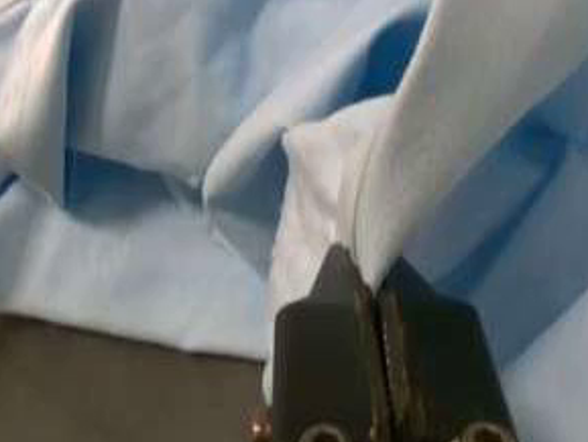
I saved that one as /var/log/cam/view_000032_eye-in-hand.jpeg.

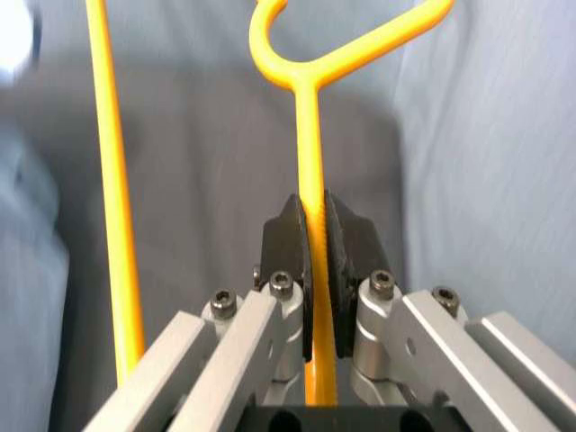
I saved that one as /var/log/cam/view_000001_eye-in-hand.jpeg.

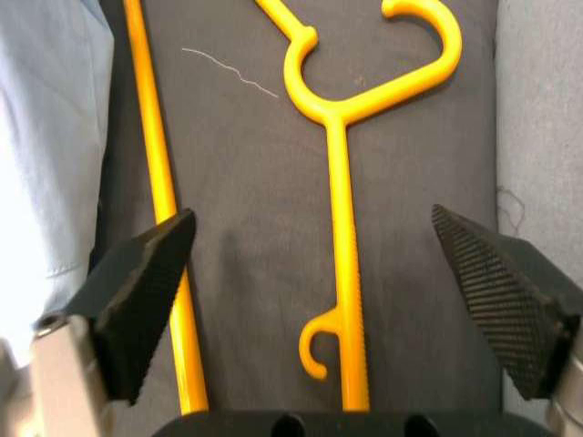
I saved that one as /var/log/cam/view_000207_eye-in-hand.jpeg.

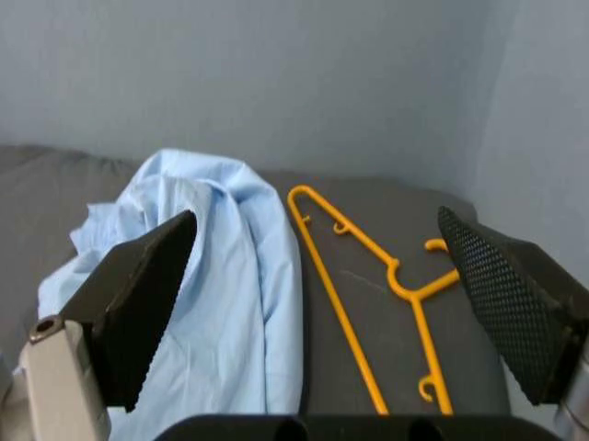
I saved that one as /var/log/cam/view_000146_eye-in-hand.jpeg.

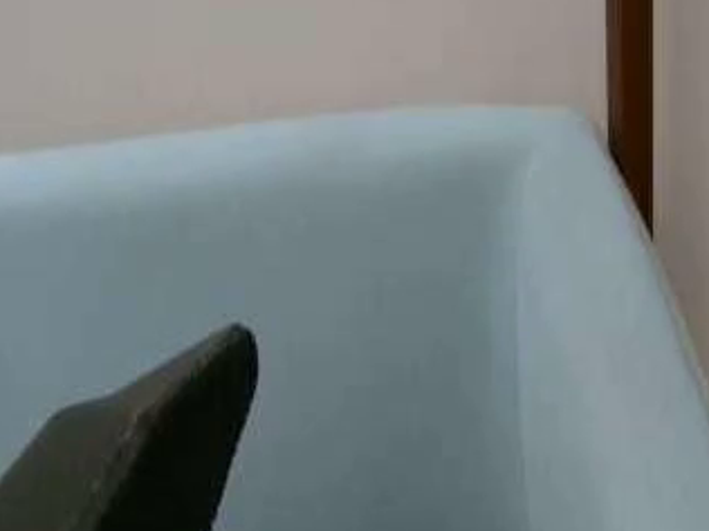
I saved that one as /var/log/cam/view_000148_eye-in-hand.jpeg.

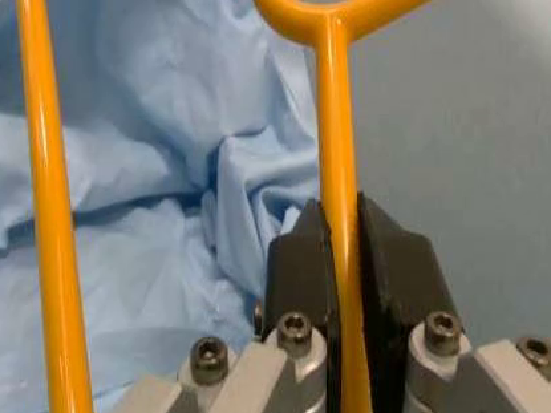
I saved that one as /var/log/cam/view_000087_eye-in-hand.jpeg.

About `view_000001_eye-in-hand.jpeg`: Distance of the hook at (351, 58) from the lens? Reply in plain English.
The camera sees the hook at (351, 58) at a depth of 14.3 cm.
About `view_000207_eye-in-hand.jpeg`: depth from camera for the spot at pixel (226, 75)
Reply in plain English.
The depth of the spot at pixel (226, 75) is 18.4 cm.
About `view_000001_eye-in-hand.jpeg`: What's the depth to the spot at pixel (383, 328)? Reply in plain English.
Relative to the camera, the spot at pixel (383, 328) sits at a depth of 8.2 cm.
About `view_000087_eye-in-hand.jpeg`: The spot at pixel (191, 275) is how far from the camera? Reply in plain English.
From the lens, the spot at pixel (191, 275) is about 32.3 cm away.
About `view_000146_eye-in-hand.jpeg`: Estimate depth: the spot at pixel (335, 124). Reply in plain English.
From the lens, the spot at pixel (335, 124) is about 60.6 cm away.
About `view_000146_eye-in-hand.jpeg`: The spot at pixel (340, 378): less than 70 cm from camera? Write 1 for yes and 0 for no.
1
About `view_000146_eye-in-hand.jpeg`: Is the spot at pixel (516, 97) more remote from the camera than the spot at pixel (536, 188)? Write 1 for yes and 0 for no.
1
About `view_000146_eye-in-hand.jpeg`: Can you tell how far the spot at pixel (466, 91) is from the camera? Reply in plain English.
Measured from the camera, the spot at pixel (466, 91) is 50.8 cm away.
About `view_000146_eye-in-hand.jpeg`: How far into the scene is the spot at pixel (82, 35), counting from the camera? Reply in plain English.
Along the camera's viewing axis, the spot at pixel (82, 35) is 68.5 cm out.
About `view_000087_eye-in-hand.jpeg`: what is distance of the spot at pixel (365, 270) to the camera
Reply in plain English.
From the lens, the spot at pixel (365, 270) is about 11.2 cm away.
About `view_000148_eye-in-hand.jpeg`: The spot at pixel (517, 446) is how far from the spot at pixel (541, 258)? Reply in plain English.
The distance of the spot at pixel (541, 258) from the spot at pixel (517, 446) is about 18.0 cm.
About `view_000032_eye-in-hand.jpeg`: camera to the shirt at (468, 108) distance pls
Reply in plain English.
The depth of the shirt at (468, 108) is 12.4 cm.
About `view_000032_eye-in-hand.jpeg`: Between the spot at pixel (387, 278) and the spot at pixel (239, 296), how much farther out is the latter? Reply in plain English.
The extra depth of the spot at pixel (239, 296) over the spot at pixel (387, 278) is 11.9 cm.
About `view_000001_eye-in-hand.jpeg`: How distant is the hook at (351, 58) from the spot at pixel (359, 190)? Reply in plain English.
As the crow flies, the spot at pixel (359, 190) to the hook at (351, 58) is 14.4 cm.
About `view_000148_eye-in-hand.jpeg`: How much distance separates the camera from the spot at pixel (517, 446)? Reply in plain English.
Looking through the camera, the spot at pixel (517, 446) is about 77.6 cm away.
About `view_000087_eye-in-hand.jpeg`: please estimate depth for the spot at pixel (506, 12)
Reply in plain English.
The distance between the camera and the spot at pixel (506, 12) comes out to 48.8 cm.
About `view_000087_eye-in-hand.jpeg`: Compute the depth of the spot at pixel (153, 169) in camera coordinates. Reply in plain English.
By my estimate, the spot at pixel (153, 169) is 34.1 cm from the camera.
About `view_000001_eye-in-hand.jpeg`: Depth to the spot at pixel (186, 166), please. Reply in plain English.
The spot at pixel (186, 166) is at a depth of 27.8 cm.
